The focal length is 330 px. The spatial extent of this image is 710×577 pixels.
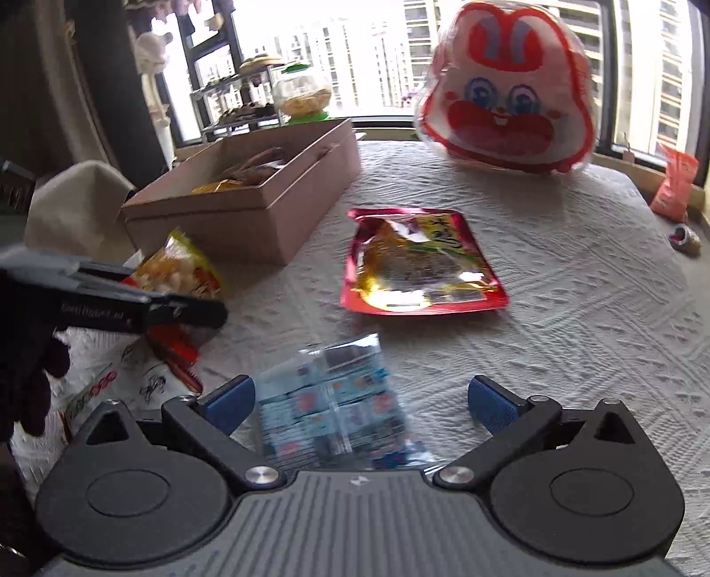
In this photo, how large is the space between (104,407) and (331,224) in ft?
0.809

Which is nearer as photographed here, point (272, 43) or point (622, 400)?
point (622, 400)

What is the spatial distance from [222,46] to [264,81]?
0.713 metres

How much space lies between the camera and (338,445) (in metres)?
0.109

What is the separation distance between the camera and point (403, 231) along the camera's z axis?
0.748 feet

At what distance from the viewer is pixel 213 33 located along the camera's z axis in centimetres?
192.7

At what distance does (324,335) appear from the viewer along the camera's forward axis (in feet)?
0.637

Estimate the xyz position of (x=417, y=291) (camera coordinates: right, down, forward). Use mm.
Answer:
(34, -5, 194)

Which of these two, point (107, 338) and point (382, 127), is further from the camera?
point (382, 127)

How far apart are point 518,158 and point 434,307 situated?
242 mm

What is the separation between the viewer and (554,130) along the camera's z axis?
0.886 ft

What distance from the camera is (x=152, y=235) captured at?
0.278 meters

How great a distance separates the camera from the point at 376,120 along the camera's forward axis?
6.395 ft

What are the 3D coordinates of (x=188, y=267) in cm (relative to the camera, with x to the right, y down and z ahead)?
(-11.1, -2.1, 19.5)

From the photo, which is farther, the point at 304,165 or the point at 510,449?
the point at 304,165

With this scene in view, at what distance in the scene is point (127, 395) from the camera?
16.8cm

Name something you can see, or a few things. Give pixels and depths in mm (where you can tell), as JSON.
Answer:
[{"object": "white printed packet", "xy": [96, 381]}, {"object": "yellow packet", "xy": [178, 270], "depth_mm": 190}, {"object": "box", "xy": [249, 212], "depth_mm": 224}, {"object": "red pouch", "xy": [427, 262], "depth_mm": 208}]

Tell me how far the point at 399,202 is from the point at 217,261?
0.176 meters
